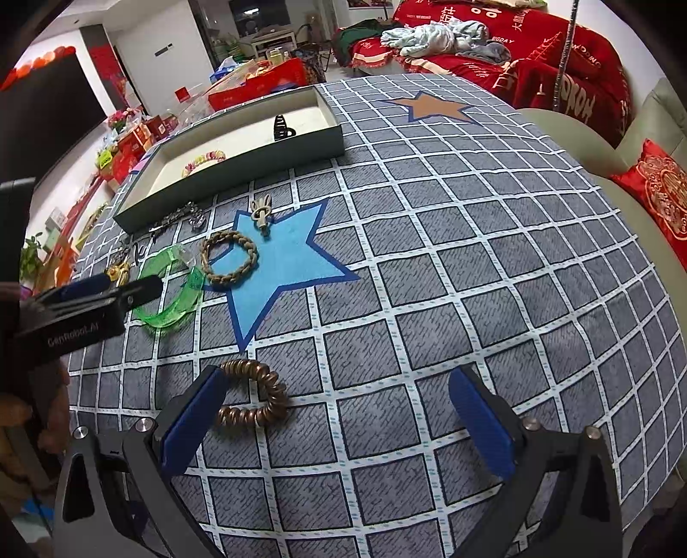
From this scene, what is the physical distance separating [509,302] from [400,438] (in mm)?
105

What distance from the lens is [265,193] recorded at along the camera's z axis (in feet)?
0.770

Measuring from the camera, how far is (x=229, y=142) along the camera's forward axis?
32.0cm

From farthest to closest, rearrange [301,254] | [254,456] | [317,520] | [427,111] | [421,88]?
[421,88]
[427,111]
[301,254]
[254,456]
[317,520]

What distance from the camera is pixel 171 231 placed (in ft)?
0.774

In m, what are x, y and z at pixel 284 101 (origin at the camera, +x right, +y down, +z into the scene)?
(-0.083, -0.309, 0.337)

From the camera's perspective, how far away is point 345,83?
40.8cm

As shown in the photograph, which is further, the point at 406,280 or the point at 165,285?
the point at 165,285

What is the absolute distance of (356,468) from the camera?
0.112 metres

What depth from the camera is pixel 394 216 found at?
0.631 feet

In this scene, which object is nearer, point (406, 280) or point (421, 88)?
point (406, 280)

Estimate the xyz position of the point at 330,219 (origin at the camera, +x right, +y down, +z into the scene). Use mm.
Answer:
(-4, -57, 200)

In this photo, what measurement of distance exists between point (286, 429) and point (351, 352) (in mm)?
57

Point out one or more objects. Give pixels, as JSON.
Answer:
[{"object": "brown coil hair tie", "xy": [253, 397]}]

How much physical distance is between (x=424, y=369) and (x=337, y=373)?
0.047 meters

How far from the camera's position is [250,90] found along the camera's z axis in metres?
0.613

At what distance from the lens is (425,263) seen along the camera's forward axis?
0.168 metres

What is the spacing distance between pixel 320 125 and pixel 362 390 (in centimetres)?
32.0
